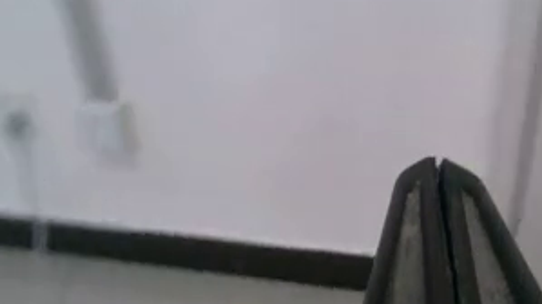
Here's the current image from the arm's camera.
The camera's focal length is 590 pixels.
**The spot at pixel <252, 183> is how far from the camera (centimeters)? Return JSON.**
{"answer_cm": 101.4}

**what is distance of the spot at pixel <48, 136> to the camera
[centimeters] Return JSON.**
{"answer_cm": 110.2}

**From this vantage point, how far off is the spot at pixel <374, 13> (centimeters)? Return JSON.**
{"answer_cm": 83.0}

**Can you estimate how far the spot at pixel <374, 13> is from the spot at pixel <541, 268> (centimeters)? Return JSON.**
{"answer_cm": 42.5}

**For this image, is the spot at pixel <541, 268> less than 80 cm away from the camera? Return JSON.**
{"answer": true}

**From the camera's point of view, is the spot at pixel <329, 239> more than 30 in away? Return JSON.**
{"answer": true}

